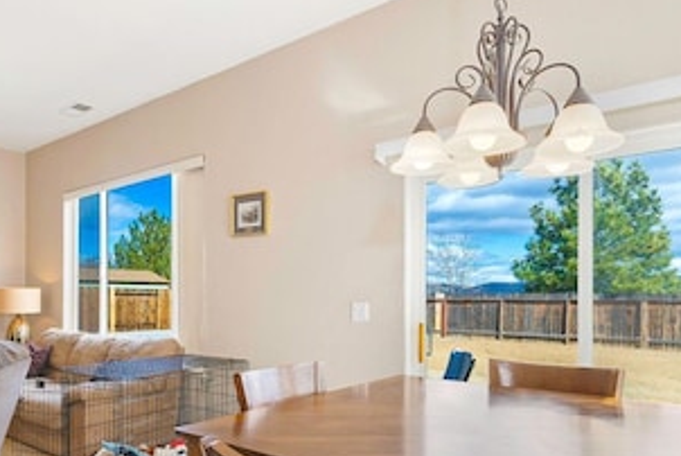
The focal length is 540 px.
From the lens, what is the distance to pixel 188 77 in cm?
430

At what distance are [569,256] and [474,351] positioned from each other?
68cm

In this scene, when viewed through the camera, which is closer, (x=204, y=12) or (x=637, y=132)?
(x=637, y=132)

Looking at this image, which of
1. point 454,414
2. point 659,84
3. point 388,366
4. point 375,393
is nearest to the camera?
point 454,414

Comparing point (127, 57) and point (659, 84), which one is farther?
point (127, 57)

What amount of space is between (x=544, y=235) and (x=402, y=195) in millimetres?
777

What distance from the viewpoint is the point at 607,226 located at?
2637 millimetres

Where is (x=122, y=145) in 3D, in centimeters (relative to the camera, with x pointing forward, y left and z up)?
(495, 203, 71)

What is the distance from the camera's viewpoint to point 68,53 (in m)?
3.76

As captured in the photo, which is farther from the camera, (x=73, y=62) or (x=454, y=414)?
(x=73, y=62)

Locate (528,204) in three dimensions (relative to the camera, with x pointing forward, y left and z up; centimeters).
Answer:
(288, -93, 9)

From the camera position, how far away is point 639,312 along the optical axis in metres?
2.51

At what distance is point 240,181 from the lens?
12.9 ft

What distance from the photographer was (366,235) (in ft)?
10.7

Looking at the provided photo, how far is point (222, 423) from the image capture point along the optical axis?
131cm

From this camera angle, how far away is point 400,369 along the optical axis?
3.02 meters

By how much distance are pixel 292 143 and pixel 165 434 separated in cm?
238

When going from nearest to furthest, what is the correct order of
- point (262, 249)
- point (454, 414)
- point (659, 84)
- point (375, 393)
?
point (454, 414), point (375, 393), point (659, 84), point (262, 249)

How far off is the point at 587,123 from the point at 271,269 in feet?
8.16

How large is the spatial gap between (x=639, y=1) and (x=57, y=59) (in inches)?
138

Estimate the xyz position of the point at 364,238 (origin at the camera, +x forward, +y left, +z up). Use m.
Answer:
(3.27, -0.12, -0.09)

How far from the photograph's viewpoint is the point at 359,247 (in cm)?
328

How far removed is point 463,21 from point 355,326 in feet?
5.71
